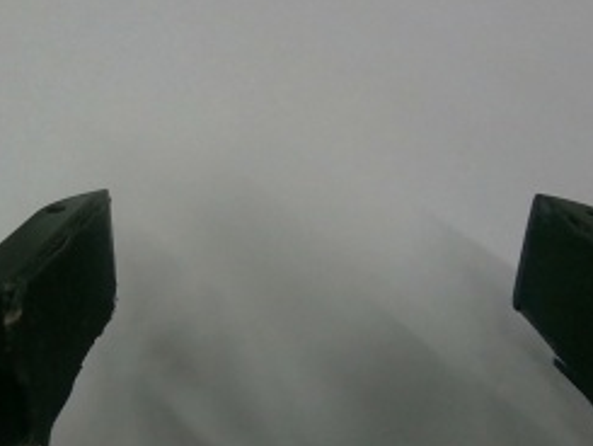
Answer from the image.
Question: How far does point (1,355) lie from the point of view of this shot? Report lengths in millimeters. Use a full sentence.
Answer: The depth of point (1,355) is 60 mm.

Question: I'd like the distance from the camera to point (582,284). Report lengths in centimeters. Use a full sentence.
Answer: Along the camera's viewing axis, point (582,284) is 8.3 cm out.

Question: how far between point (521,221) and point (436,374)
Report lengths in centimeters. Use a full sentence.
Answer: Point (521,221) and point (436,374) are 5.3 cm apart.

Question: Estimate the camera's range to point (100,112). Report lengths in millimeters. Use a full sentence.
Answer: In this image, the depth of point (100,112) is roughly 153 mm.

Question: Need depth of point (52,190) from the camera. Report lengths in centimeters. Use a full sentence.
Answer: Point (52,190) appears at a camera distance of 13.7 cm.

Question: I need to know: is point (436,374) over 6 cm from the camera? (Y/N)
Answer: Y

